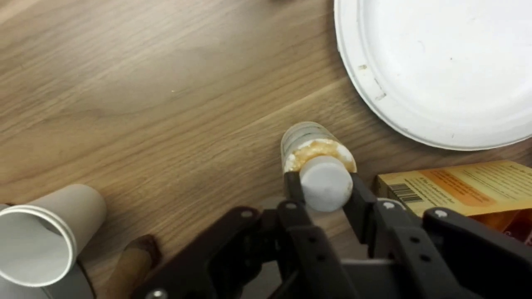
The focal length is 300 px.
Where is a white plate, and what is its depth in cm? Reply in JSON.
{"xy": [437, 53], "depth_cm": 23.2}
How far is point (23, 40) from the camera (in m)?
0.233
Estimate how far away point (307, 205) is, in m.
0.156
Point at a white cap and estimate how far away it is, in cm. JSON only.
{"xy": [326, 179], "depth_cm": 14.9}
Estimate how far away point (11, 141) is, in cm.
25.5
